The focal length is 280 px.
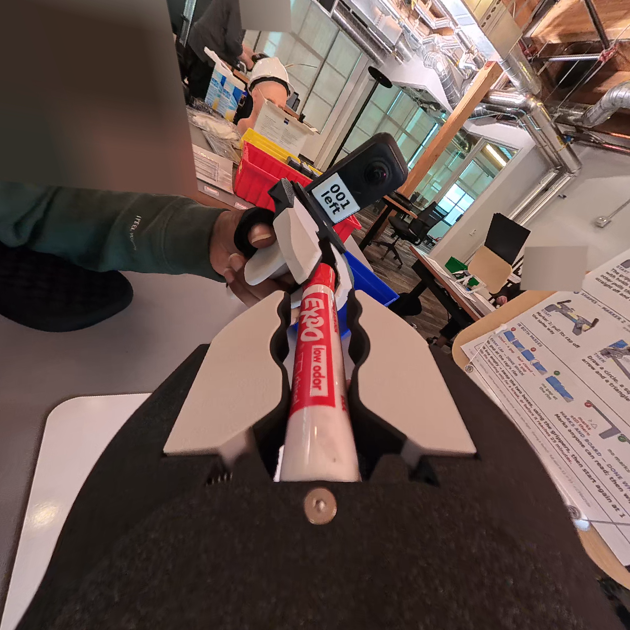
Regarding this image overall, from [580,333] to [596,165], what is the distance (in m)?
5.53

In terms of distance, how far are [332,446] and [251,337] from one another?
48 millimetres

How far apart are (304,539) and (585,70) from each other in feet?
17.90

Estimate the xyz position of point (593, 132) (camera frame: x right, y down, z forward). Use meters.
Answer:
(3.702, -2.421, 3.566)

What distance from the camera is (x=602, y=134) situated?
346.7 centimetres

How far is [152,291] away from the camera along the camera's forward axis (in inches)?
16.41

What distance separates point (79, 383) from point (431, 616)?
351mm

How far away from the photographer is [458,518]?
0.157 feet

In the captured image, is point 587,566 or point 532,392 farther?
point 532,392

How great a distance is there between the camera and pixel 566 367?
1.193ft

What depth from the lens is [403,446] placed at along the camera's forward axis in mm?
64

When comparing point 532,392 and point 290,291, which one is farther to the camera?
point 532,392

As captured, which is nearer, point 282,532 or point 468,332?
point 282,532

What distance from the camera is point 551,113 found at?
3.49 meters

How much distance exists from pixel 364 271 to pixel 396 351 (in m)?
0.65

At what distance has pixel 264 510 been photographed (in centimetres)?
5.0

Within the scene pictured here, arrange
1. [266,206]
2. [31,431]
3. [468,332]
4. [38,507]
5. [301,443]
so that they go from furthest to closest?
[266,206] > [468,332] > [31,431] > [38,507] > [301,443]

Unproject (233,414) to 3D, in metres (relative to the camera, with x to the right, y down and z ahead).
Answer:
(-0.021, 0.025, 0.071)

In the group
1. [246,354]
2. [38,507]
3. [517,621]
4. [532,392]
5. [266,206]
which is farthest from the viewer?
[266,206]

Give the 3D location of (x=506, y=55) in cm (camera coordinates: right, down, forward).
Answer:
(214.6, -290.3, 302.6)

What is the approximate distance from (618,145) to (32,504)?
5.54 metres

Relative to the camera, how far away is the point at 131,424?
69mm

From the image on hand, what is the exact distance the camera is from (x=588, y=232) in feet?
12.42
